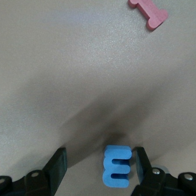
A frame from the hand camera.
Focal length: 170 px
The pink I-shaped letter located at (148, 8) is at a depth of 128 millimetres.
Relative to where the gripper currently aims, the pink I-shaped letter located at (148, 8) lies 38 millimetres to the right and 128 millimetres up.
